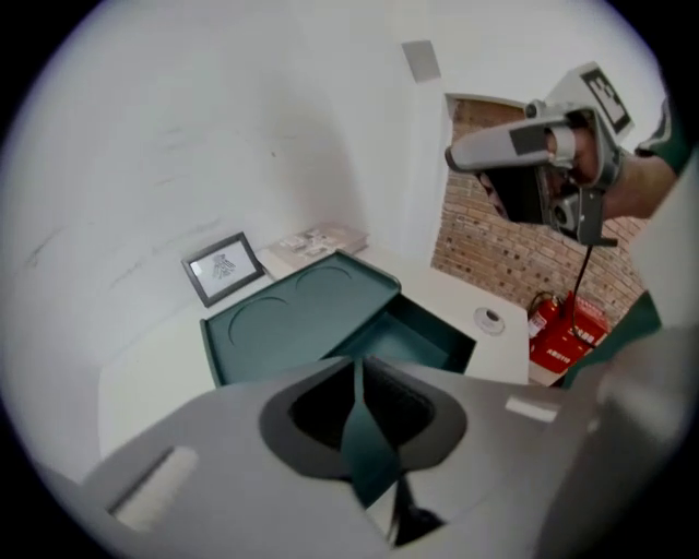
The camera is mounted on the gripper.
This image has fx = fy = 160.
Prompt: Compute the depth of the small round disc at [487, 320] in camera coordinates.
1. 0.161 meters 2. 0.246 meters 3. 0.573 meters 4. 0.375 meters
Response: 2.

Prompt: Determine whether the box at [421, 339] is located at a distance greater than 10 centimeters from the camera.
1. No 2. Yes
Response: 2.

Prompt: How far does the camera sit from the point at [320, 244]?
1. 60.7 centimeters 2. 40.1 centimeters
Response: 2.

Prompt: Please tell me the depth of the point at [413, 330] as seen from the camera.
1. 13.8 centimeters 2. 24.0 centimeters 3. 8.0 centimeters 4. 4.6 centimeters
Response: 2.

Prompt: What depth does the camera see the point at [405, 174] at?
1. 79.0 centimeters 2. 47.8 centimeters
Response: 1.

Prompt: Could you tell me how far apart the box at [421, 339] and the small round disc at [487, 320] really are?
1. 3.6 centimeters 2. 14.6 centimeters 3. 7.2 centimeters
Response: 2.

